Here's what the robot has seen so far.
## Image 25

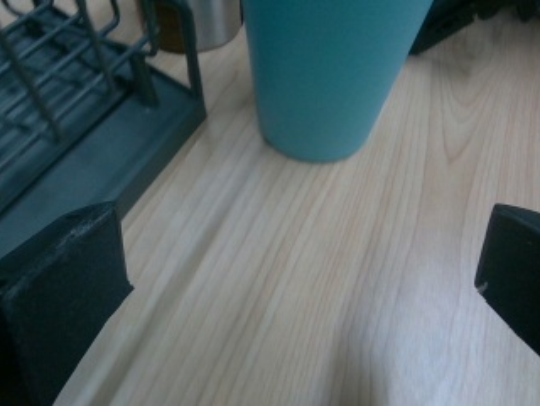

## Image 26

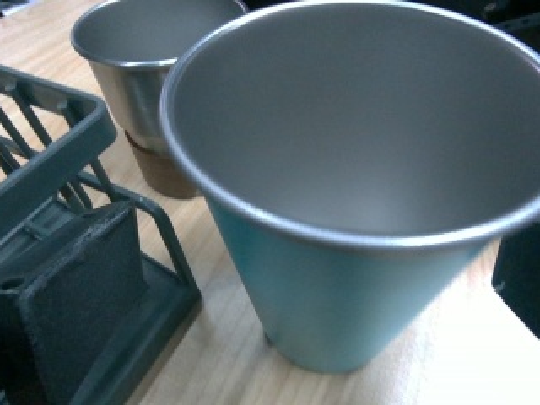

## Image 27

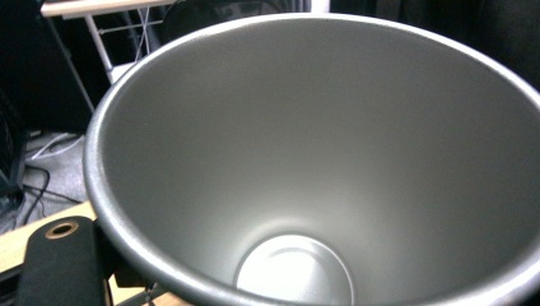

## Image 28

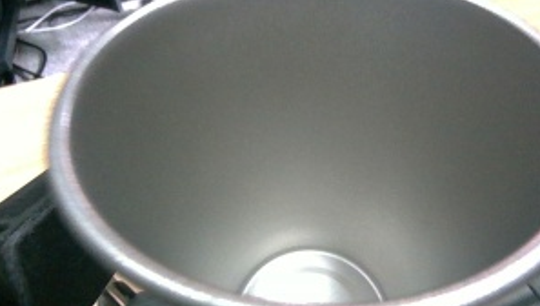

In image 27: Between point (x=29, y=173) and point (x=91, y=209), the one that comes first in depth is point (x=91, y=209).
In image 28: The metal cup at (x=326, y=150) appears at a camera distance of 10.7 centimetres.
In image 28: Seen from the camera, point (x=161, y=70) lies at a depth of 8.6 centimetres.
